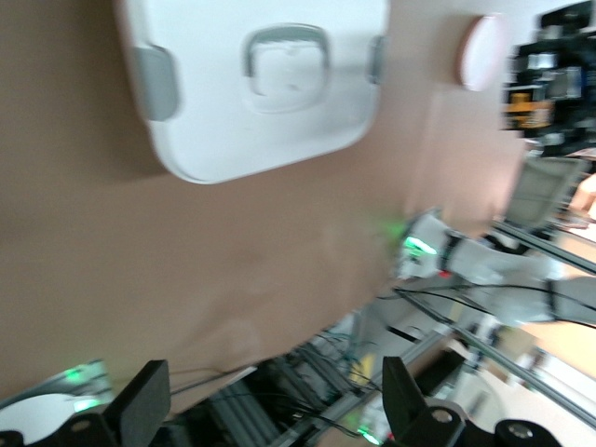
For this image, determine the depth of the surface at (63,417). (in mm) Approx. 565 millimetres.
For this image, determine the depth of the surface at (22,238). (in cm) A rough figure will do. Approx. 46 centimetres.
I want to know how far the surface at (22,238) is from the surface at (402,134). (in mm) Approx. 791 millimetres.
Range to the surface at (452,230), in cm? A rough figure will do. Approx. 110 centimetres.
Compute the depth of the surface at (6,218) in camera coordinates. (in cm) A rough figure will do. Approx. 44 centimetres.
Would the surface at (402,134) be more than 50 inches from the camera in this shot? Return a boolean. False
